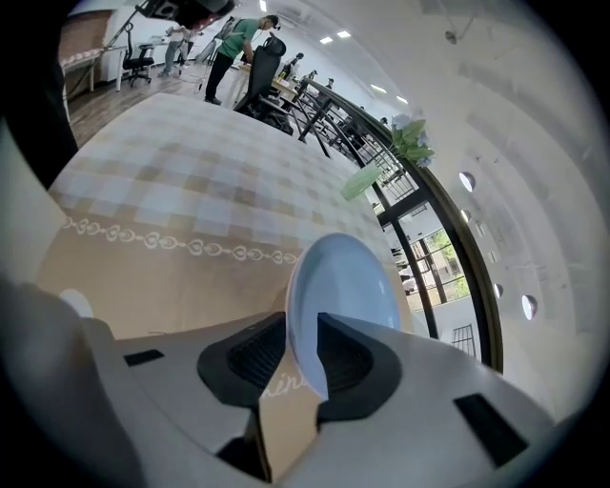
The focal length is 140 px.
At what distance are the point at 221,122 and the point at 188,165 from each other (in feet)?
0.629

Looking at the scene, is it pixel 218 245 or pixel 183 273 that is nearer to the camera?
pixel 183 273

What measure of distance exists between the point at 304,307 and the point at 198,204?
0.189 meters

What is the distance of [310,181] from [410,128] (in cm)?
28.4

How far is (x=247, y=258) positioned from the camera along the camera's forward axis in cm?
16.8

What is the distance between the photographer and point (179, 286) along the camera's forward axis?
0.112 metres

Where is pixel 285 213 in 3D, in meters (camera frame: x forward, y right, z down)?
(0.242, -0.032, -0.050)

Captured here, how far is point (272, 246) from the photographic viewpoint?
197 mm

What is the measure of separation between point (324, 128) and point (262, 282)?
13.368 feet

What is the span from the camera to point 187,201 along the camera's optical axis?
149mm

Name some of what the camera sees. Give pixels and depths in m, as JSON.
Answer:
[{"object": "larger plate", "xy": [348, 285], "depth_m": 0.240}]

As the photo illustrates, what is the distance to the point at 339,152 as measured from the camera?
11.164 feet

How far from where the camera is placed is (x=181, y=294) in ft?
0.360

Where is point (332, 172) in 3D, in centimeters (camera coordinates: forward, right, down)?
(46.5, 9.7, -24.3)

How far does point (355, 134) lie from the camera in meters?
3.022

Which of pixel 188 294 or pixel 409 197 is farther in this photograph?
pixel 409 197

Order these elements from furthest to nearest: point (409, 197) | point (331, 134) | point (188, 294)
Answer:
point (331, 134) > point (409, 197) > point (188, 294)

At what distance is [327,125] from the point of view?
9.957ft
